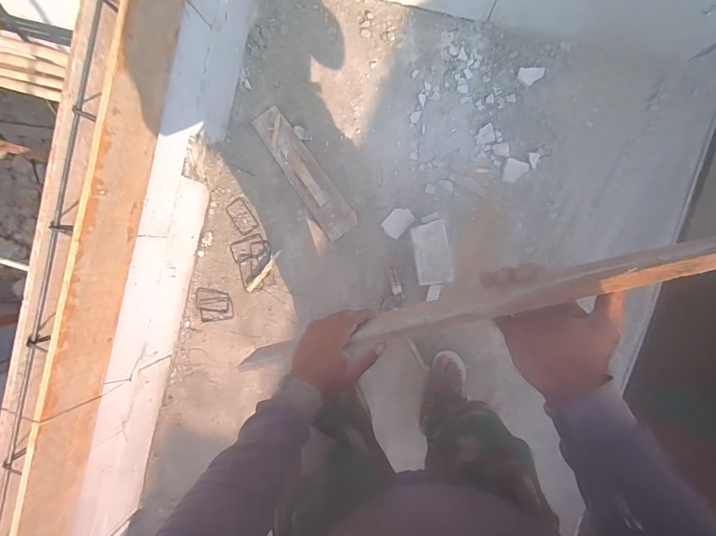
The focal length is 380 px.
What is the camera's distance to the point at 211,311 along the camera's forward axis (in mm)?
1352

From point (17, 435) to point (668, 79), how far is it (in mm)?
1956

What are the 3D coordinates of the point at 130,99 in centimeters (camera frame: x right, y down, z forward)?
(-49.4, -36.7, 82.9)

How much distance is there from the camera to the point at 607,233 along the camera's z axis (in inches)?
47.34

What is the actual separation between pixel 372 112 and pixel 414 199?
32.3cm

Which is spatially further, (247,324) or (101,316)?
(247,324)

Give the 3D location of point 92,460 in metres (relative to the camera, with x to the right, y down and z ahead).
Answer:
(-0.721, 0.525, 1.035)

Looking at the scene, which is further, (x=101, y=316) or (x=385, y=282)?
(x=385, y=282)

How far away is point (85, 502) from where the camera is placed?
1.069m

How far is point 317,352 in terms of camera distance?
53.4 cm

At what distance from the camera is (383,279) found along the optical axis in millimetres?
1292

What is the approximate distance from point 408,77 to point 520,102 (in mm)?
369

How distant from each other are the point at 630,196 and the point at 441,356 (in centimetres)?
77.9

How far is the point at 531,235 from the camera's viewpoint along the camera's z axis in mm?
1246

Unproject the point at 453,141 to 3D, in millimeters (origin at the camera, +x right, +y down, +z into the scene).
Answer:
(313, -418, 1252)

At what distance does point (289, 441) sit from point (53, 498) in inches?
33.34

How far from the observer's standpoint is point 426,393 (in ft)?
4.247

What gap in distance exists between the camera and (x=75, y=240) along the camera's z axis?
0.799 metres

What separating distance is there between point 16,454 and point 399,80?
144.0cm

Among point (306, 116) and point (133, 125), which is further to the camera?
point (306, 116)

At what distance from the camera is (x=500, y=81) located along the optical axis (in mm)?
1229
